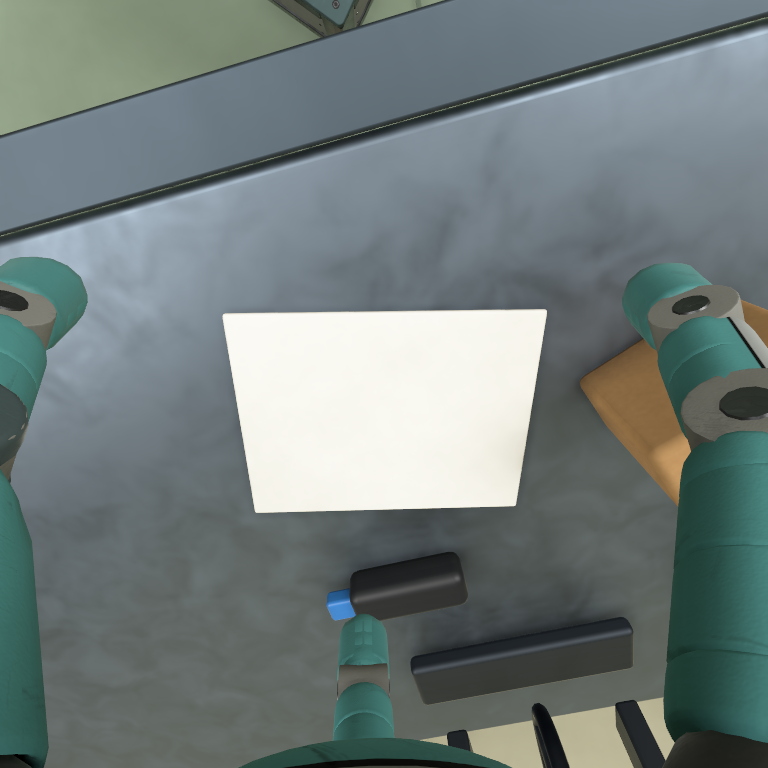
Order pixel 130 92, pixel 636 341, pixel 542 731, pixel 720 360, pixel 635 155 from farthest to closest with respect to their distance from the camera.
1. pixel 130 92
2. pixel 542 731
3. pixel 636 341
4. pixel 635 155
5. pixel 720 360

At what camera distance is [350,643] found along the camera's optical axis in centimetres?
19.6

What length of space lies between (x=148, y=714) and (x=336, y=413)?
22.43 inches

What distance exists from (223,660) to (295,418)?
0.391 m

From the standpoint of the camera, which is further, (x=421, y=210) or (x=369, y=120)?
(x=421, y=210)

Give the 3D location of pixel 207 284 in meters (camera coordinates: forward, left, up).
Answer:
(0.382, 0.147, 0.083)

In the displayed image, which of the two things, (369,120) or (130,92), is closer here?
(369,120)

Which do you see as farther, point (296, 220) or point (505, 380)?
point (505, 380)

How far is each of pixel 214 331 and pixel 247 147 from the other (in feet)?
0.496

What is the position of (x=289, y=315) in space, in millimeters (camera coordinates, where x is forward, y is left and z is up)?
(390, 80, 58)

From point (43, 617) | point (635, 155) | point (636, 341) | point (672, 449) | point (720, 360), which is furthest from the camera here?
point (43, 617)

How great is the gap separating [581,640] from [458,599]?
0.190 metres

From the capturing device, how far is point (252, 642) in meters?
0.588

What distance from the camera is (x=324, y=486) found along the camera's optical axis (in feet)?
1.551

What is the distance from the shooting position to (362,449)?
45.4cm

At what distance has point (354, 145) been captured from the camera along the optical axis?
34.1 centimetres

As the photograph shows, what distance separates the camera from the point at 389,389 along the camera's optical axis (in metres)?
0.425

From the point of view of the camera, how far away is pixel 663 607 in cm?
58.5

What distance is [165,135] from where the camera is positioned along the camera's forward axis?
32.6 cm

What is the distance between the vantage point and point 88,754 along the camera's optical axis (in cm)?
69.1

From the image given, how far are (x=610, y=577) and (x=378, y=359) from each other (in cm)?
40.7

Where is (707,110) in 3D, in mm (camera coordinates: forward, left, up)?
(337, -238, 201)

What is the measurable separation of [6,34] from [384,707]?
1.348m
